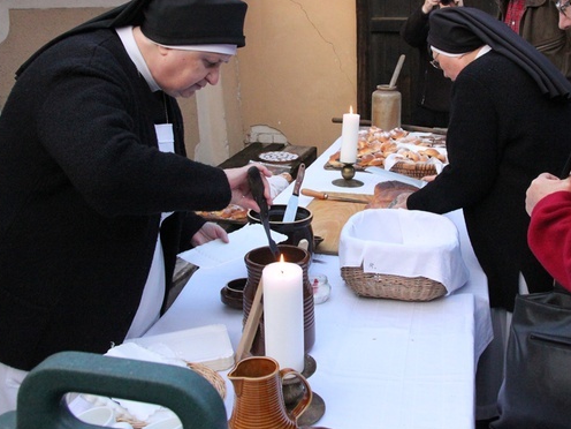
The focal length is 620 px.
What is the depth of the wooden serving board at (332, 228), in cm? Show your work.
Endpoints: (308, 207), (366, 207)
Real size: about 23.1 cm
Size in pixels = 366 - 308 = 58 px
Distance = focal length * real size / size in pixels = 620 * 23.1 / 58 = 246.9 cm
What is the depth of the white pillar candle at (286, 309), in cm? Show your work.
Endpoints: (282, 258), (285, 368)
Real size: about 22.4 cm
Size in pixels = sqrt((285 - 282)^2 + (368 - 258)^2) = 110 px
Distance = focal length * real size / size in pixels = 620 * 22.4 / 110 = 126.3 cm
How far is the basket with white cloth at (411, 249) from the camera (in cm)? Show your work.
Endpoints: (338, 255), (462, 255)
Real size: about 33.6 cm
Size in pixels = 462 - 338 = 124 px
Distance = focal length * real size / size in pixels = 620 * 33.6 / 124 = 168.0 cm
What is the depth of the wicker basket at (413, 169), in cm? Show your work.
Endpoints: (389, 168), (438, 171)
Real size: about 23.5 cm
Size in pixels = sqrt((438 - 389)^2 + (171 - 168)^2) = 49 px
Distance = focal length * real size / size in pixels = 620 * 23.5 / 49 = 297.3 cm
